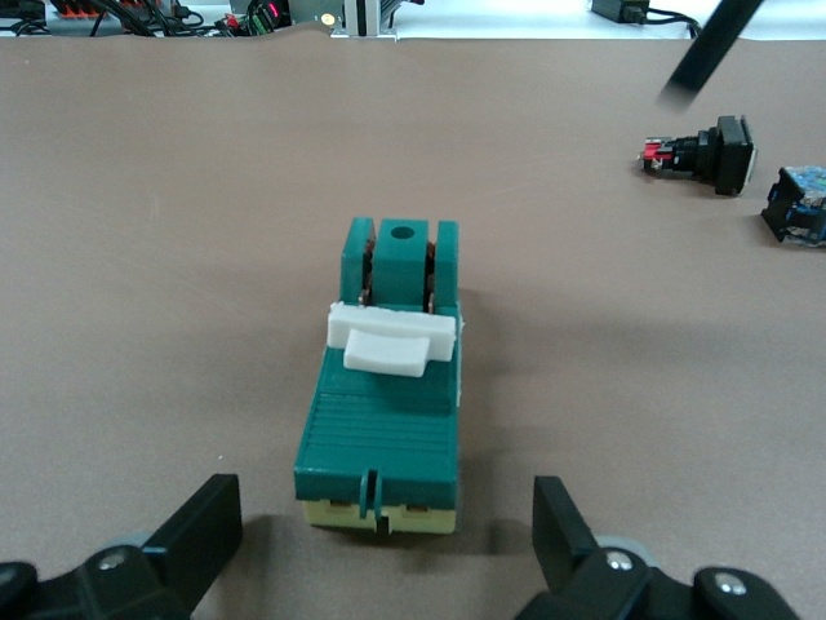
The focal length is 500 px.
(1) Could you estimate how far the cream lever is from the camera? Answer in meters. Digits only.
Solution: 0.146
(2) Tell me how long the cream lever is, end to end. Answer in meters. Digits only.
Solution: 0.037
